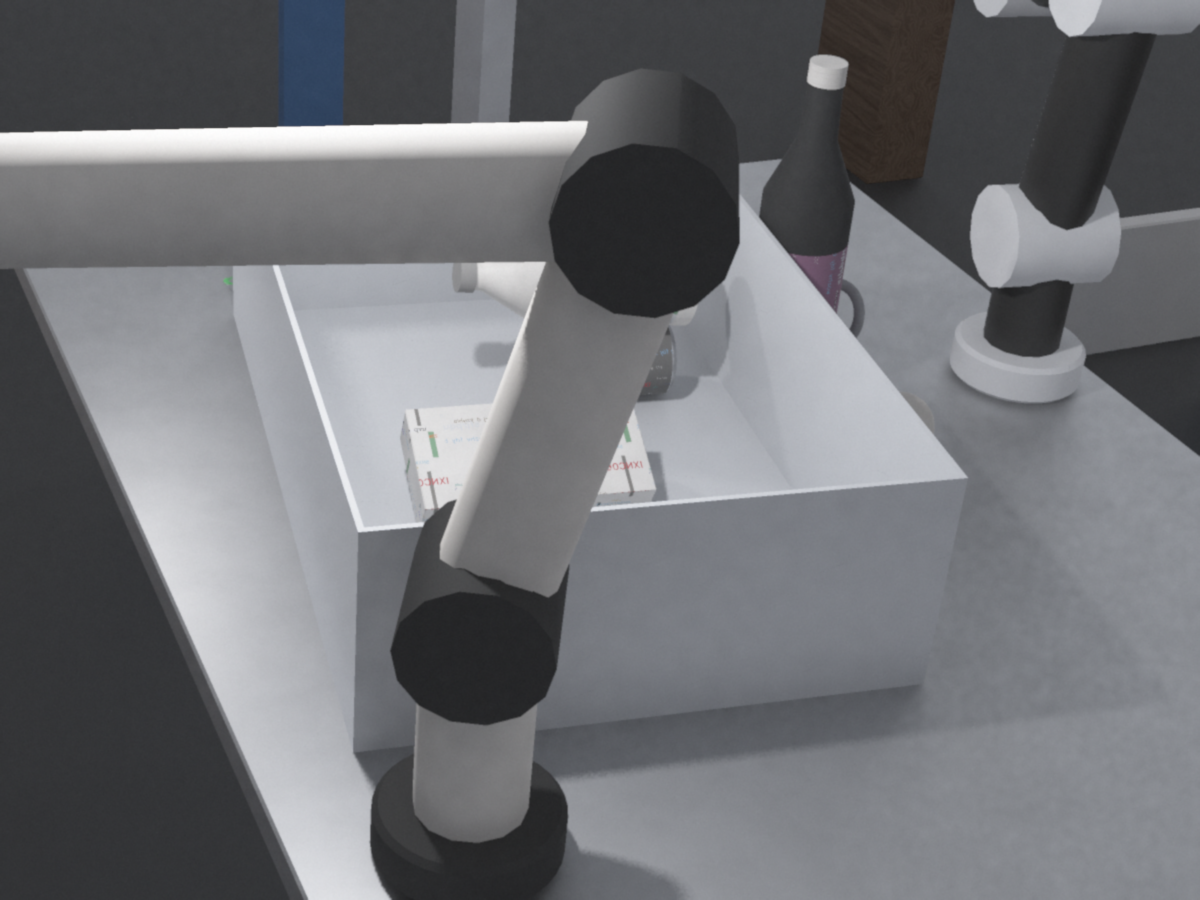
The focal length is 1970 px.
### Out of pixel (577, 119) and pixel (299, 679), which one is the farther away?
a. pixel (577, 119) b. pixel (299, 679)
b. pixel (299, 679)

### Let me know the depth of pixel (810, 471).
a. 1.5 m b. 0.9 m c. 2.6 m d. 0.5 m
a. 1.5 m

### Estimate depth: pixel (758, 807).
a. 0.8 m b. 1.2 m
b. 1.2 m

### Depth-wise, pixel (230, 88) or pixel (777, 357): which comes first?
a. pixel (230, 88) b. pixel (777, 357)
b. pixel (777, 357)

### Given 1 m, is pixel (131, 883) nearer the camera than that?
a. Yes b. No
b. No

